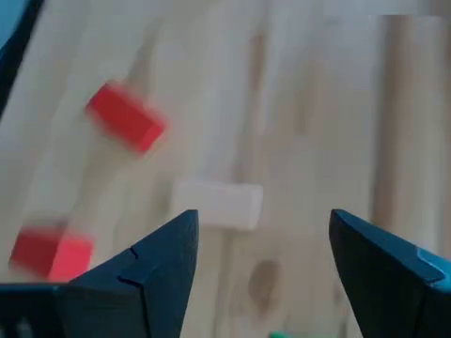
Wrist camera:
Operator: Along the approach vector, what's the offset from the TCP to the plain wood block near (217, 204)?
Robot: around 9.2 cm
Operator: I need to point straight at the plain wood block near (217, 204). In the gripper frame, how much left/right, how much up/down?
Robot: 2.6 cm to the left, 4.0 cm down
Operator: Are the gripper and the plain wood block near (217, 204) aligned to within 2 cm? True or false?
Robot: false
